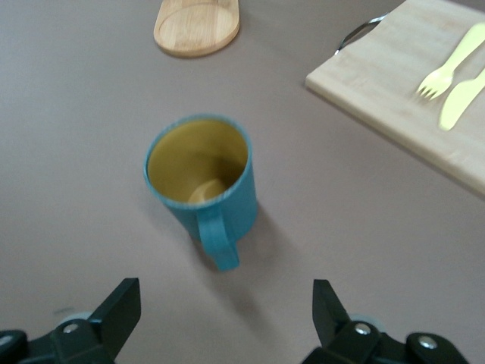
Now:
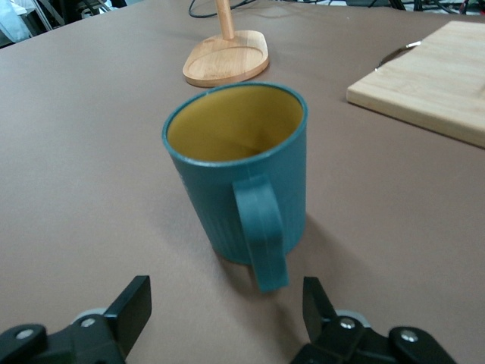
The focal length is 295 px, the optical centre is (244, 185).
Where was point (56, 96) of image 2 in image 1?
[24, 55]
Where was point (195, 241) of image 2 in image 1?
[174, 225]
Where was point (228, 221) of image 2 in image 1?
[196, 228]
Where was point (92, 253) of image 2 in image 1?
[95, 233]
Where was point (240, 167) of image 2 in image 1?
[200, 208]
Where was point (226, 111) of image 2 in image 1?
[193, 134]
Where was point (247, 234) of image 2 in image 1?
[206, 250]
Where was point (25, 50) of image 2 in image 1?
out of view
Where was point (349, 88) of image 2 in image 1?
[308, 76]
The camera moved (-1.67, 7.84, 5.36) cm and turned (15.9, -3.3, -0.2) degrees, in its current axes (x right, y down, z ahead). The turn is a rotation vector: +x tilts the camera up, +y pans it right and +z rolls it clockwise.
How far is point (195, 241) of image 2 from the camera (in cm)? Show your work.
Match in image 1: (174, 225)
Lens distortion: small
Corrected for the turn = (174, 225) rotated by (-15.9, 3.3, 0.2) degrees = (187, 313)
Shift in y = 313 - 241 = 72 px
Pixels from centre = 313 - 185 = 128 px
Depth = (focal length * move down - pixels from centre * move ahead) / shift = (295 * 7.84 - 128 * 5.36) / 72 = (2312.8 - 686.08) / 72 = 1626.72 / 72 = 22.6 cm
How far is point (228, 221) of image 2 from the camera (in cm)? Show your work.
Match in image 1: (196, 228)
Lens distortion: small
Corrected for the turn = (196, 228) rotated by (-15.9, 3.3, 0.2) degrees = (210, 317)
Shift in y = 317 - 221 = 96 px
Pixels from centre = 317 - 185 = 132 px
Depth = (focal length * move down - pixels from centre * move ahead) / shift = (295 * 7.84 - 132 * 5.36) / 96 = (2312.8 - 707.52) / 96 = 1605.28 / 96 = 16.7 cm
